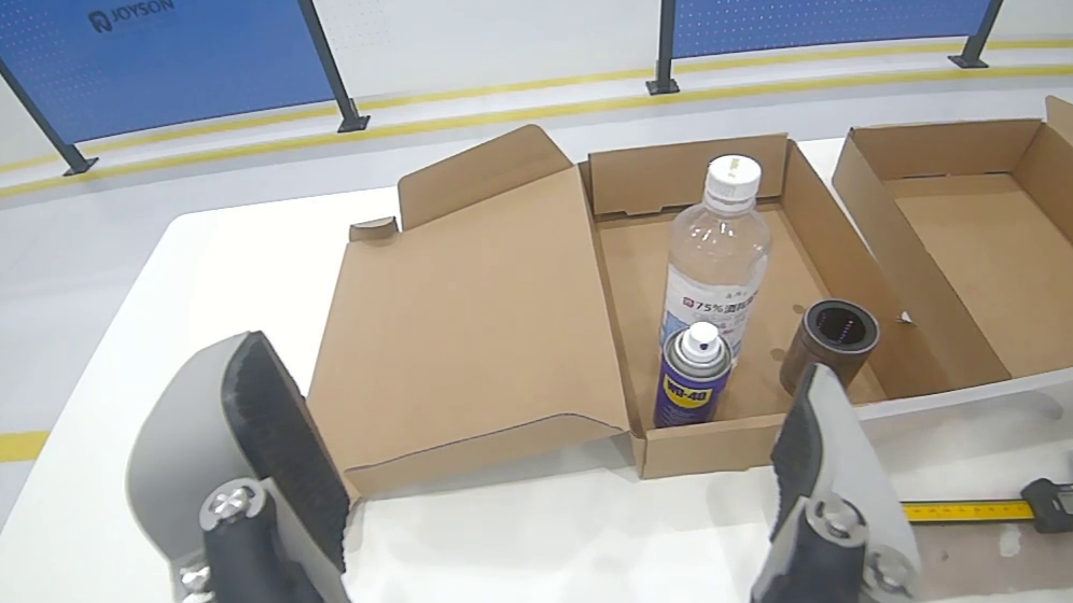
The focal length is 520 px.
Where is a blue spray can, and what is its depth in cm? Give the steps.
Pixel: (695, 381)
Edges: (659, 372), (728, 380)
Size in the image = sqrt((728 - 659)^2 + (380 - 372)^2) = 69 px
Physical size: about 4.2 cm
Distance from the camera = focal length * physical size / size in the image = 520 * 4.2 / 69 = 31.7 cm
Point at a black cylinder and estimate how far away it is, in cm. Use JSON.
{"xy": [832, 348], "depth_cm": 34.8}
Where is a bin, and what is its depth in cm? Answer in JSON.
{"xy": [1048, 381], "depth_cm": 29.3}
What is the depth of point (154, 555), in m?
0.377
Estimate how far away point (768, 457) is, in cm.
36.3
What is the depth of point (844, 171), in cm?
53.0
